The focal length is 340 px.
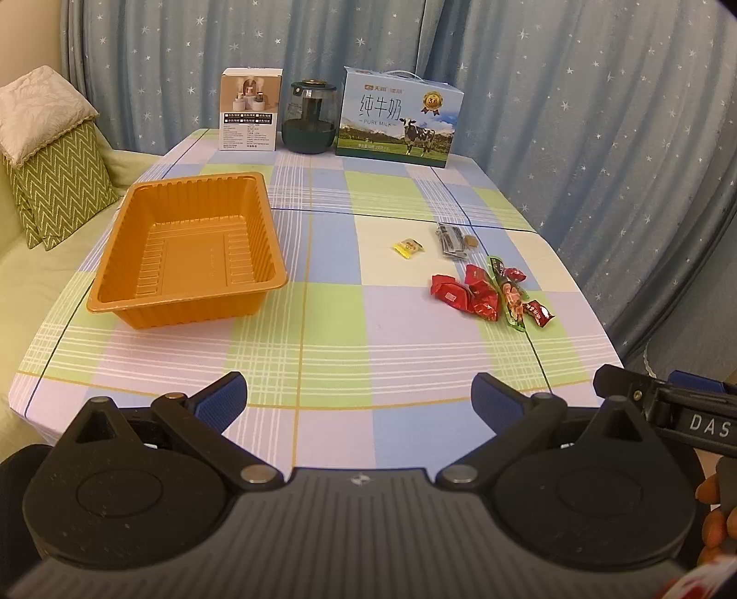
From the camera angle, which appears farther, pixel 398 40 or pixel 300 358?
pixel 398 40

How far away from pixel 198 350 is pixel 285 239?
22.2 centimetres

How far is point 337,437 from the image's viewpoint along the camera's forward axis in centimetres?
29.1

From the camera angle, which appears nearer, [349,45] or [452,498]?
[452,498]

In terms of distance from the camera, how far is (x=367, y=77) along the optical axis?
0.642 m

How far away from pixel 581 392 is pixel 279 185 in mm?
595

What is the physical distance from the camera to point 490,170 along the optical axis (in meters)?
0.966

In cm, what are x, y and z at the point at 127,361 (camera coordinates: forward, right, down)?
(29.8, -24.5, 7.3)

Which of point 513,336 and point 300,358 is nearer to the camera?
point 300,358

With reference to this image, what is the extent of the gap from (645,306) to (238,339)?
1485 mm

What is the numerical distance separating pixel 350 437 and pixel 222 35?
1.187 metres

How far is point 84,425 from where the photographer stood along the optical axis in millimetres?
64

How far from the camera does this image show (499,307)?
17.42 inches

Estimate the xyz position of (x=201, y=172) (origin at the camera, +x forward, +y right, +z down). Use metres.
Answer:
(0.609, -0.318, -0.238)

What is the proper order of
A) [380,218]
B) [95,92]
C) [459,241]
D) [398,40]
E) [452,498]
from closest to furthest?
1. [452,498]
2. [459,241]
3. [380,218]
4. [398,40]
5. [95,92]

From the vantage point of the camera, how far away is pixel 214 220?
0.497 metres

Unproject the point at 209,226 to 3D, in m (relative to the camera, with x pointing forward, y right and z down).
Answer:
(0.485, -0.230, -0.100)

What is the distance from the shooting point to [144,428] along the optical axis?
0.253 feet

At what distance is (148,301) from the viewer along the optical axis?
281mm

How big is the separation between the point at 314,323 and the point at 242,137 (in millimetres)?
538

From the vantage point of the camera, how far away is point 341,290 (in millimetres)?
434

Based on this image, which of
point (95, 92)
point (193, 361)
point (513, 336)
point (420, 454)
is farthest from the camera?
point (95, 92)

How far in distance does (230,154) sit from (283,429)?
2.064 feet
